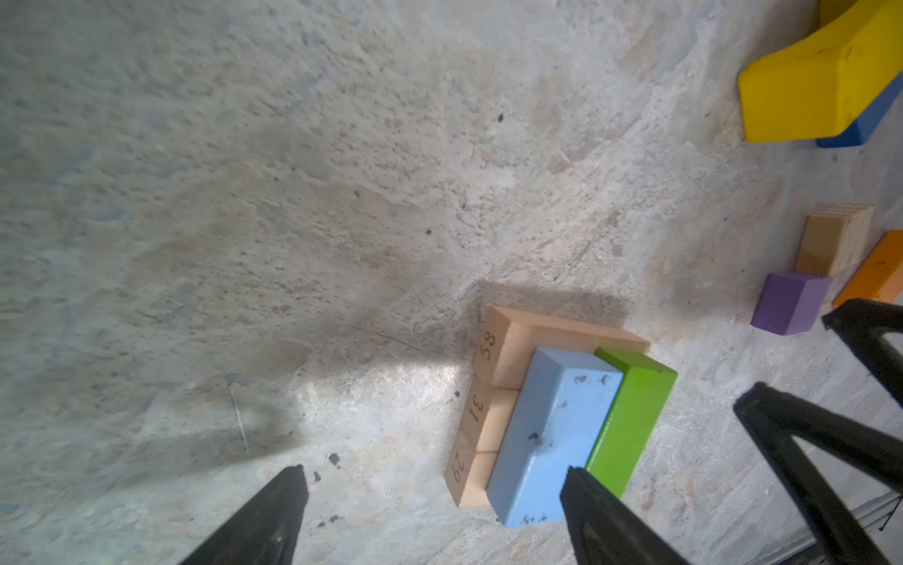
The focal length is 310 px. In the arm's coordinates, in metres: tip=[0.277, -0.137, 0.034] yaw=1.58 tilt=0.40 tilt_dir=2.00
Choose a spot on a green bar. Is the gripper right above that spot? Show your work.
Green bar: at (641, 399)
Where the gripper would land: (405, 423)
Gap right in the picture ≈ 0.082 m
Gap up in the picture ≈ 0.009 m
Picture right, in the arm's axes = (cos(yaw), sin(yaw)) = (cos(1.58), sin(1.58)) = (-0.009, 1.000)
Picture up, in the arm's axes = (-sin(yaw), cos(yaw)) = (-1.000, -0.009)
Move = gap right · picture right + gap up · picture up = 0.082 · (-0.009, 1.000) + 0.009 · (-1.000, -0.009) = (-0.010, 0.082) m
Goal = tip + move = (0.277, -0.137) + (-0.010, 0.082) = (0.267, -0.055) m
Distance to move = √((-0.010)² + 0.082²) = 0.083 m
Lined up (within 0.02 m)? 0.083 ≥ 0.02, so no
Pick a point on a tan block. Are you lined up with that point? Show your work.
Tan block: at (468, 472)
Where the gripper would land: (405, 423)
Gap right in the picture ≈ 0.021 m
Gap up in the picture ≈ -0.016 m
Picture right, in the arm's axes = (cos(yaw), sin(yaw)) = (cos(1.58), sin(1.58)) = (-0.009, 1.000)
Picture up, in the arm's axes = (-sin(yaw), cos(yaw)) = (-1.000, -0.009)
Move = gap right · picture right + gap up · picture up = 0.021 · (-0.009, 1.000) + (-0.016) · (-1.000, -0.009) = (0.016, 0.021) m
Goal = tip + move = (0.277, -0.137) + (0.016, 0.021) = (0.293, -0.116) m
Distance to move = √(0.016² + 0.021²) = 0.026 m
Lined up (within 0.02 m)? 0.026 ≥ 0.02, so no
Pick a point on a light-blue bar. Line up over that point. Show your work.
Light-blue bar: at (569, 391)
Where the gripper would land: (405, 423)
Gap right in the picture ≈ 0.046 m
Gap up in the picture ≈ 0.021 m
Picture right, in the arm's axes = (cos(yaw), sin(yaw)) = (cos(1.58), sin(1.58)) = (-0.009, 1.000)
Picture up, in the arm's axes = (-sin(yaw), cos(yaw)) = (-1.000, -0.009)
Move = gap right · picture right + gap up · picture up = 0.046 · (-0.009, 1.000) + 0.021 · (-1.000, -0.009) = (-0.021, 0.046) m
Goal = tip + move = (0.277, -0.137) + (-0.021, 0.046) = (0.256, -0.091) m
Distance to move = √((-0.021)² + 0.046²) = 0.051 m
Lined up already (within 0.02 m)? 0.051 ≥ 0.02, so no
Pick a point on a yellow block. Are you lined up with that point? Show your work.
Yellow block: at (810, 87)
Where the gripper would land: (405, 423)
Gap right in the picture ≈ 0.144 m
Gap up in the picture ≈ 0.111 m
Picture right, in the arm's axes = (cos(yaw), sin(yaw)) = (cos(1.58), sin(1.58)) = (-0.009, 1.000)
Picture up, in the arm's axes = (-sin(yaw), cos(yaw)) = (-1.000, -0.009)
Move = gap right · picture right + gap up · picture up = 0.144 · (-0.009, 1.000) + 0.111 · (-1.000, -0.009) = (-0.112, 0.143) m
Goal = tip + move = (0.277, -0.137) + (-0.112, 0.143) = (0.165, 0.006) m
Distance to move = √((-0.112)² + 0.143²) = 0.182 m
Lined up (within 0.02 m)? 0.182 ≥ 0.02, so no
